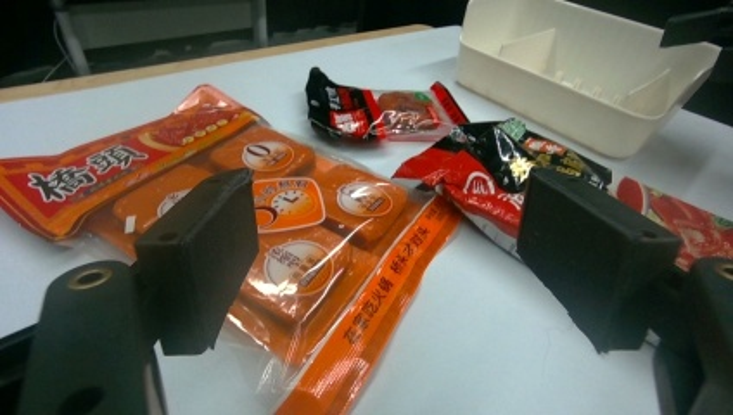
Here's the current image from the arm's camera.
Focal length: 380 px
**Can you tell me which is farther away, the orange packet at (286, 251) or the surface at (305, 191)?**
The surface at (305, 191), it's more distant.

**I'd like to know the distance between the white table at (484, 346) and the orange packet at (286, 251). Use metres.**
My estimate is 0.117 m.

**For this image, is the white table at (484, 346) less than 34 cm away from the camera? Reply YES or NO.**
YES.

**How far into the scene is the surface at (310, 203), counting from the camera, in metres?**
It's 0.231 m away.

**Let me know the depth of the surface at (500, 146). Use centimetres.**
About 29.8 cm from the camera.

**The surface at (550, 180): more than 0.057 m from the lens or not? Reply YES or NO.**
YES.

